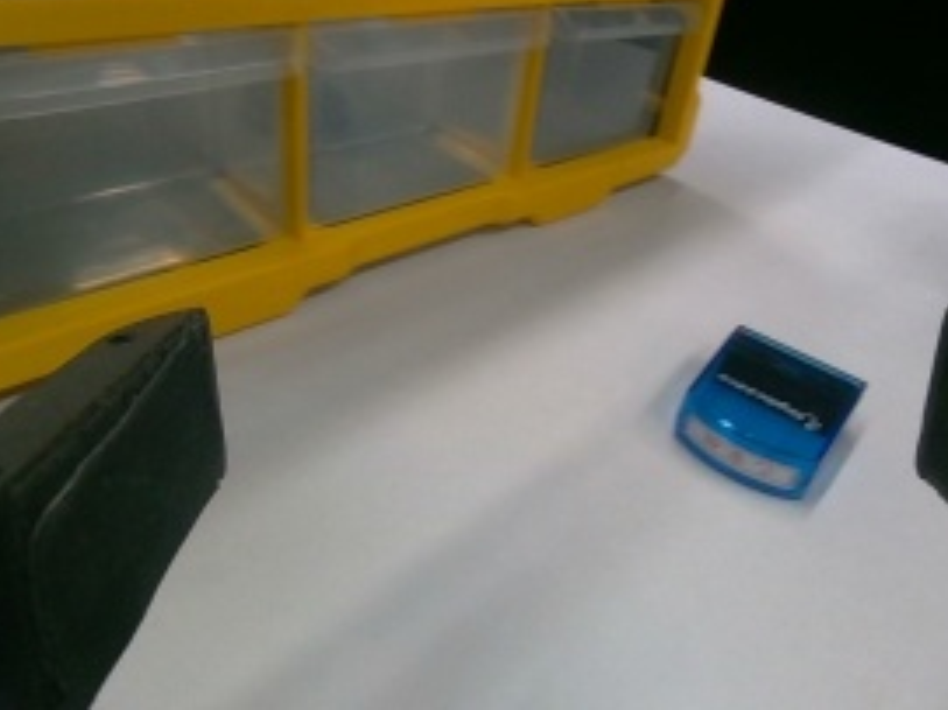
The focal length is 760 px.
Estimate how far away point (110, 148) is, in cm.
23.0
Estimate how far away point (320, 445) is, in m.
0.234
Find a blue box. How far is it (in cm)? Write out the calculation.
Pixel: (771, 400)
Edges: (698, 379), (829, 445)
Apparent size = sqrt((829 - 698)**2 + (445 - 379)**2) = 147 px
Actual size ~ 4.5 cm
Depth = focal length * actual size / apparent size = 760 * 4.5 / 147 = 23.3 cm
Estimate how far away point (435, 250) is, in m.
0.344
